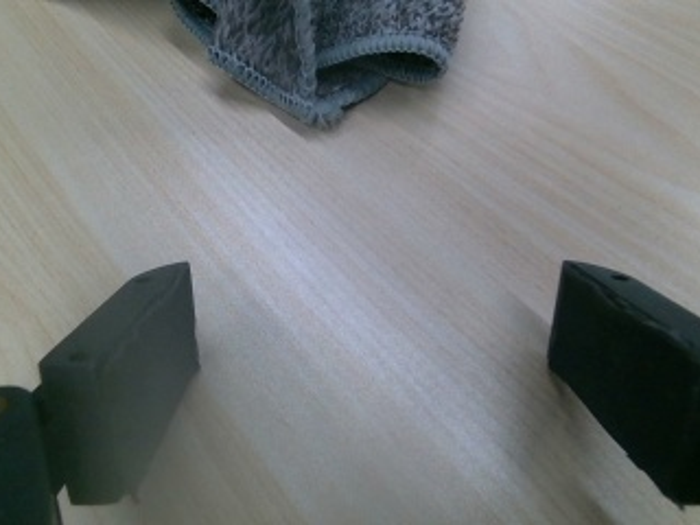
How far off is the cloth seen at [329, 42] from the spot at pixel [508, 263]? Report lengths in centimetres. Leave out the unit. 8
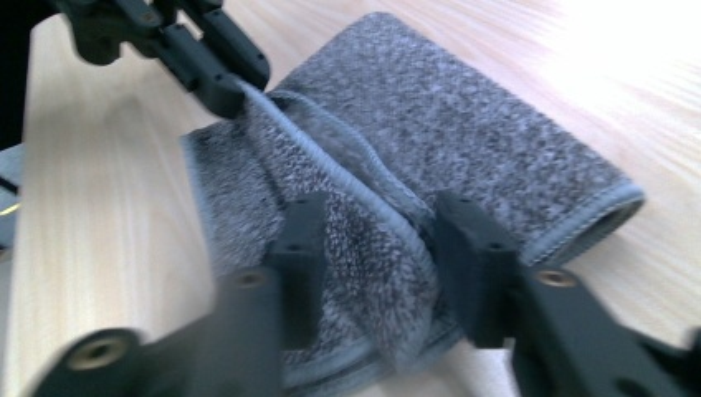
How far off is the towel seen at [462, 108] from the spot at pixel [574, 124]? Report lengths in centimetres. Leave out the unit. 7
